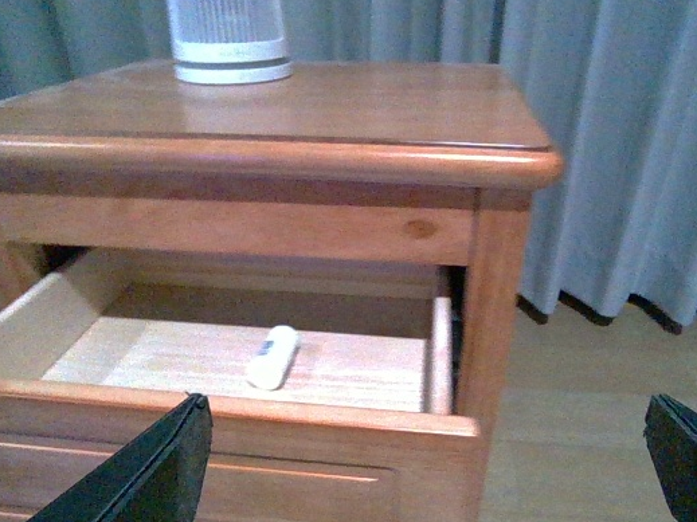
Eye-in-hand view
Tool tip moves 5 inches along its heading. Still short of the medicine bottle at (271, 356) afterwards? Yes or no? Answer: yes
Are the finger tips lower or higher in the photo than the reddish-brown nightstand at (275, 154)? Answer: lower
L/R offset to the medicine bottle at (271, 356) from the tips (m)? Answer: left: 0.103 metres
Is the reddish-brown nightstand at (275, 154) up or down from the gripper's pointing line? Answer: down
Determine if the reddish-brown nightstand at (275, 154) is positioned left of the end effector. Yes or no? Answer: yes
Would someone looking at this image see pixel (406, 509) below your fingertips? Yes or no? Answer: yes
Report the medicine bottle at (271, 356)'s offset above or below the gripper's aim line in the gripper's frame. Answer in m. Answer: down: 0.207 metres
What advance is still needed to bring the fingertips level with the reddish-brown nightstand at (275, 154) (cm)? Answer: 28.0 centimetres
